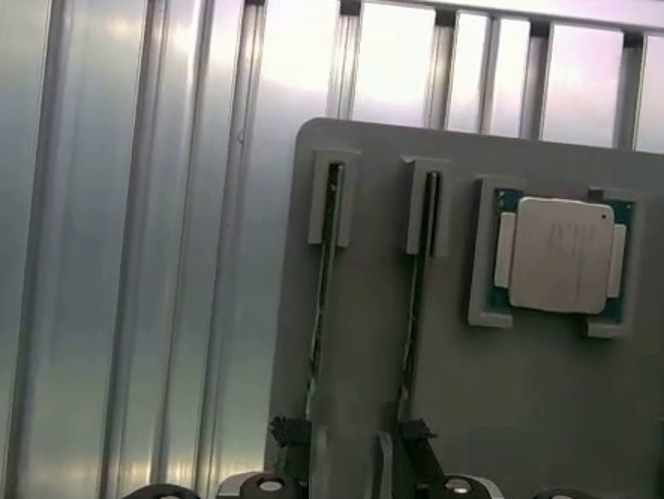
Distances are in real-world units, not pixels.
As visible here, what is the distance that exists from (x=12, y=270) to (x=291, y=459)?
0.178m

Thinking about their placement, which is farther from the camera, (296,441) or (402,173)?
(402,173)

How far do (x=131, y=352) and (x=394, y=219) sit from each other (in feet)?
0.402

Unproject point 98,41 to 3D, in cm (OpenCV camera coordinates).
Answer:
(-9.7, -8.6, 23.8)

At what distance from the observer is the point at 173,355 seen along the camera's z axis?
24.7cm

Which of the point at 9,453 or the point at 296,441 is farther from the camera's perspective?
the point at 9,453

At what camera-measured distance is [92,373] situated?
247 mm

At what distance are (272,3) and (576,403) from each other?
206 millimetres

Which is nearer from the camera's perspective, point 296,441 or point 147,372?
point 296,441

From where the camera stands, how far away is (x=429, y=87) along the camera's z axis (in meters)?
0.243

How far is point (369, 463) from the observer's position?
24.3 cm

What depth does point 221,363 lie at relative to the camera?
0.811 feet

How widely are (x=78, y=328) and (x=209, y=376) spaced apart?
0.190ft

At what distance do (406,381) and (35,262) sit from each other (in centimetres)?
16.1

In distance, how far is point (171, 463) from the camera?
25.0cm

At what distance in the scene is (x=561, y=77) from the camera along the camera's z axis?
0.243 meters

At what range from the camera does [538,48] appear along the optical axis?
0.803 ft

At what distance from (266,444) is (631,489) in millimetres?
151

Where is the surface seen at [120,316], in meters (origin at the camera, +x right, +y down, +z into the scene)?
(-0.088, 0.028, 0.246)

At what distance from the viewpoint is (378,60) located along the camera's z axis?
0.241 m

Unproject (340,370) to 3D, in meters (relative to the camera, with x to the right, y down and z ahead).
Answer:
(0.004, 0.049, 0.240)
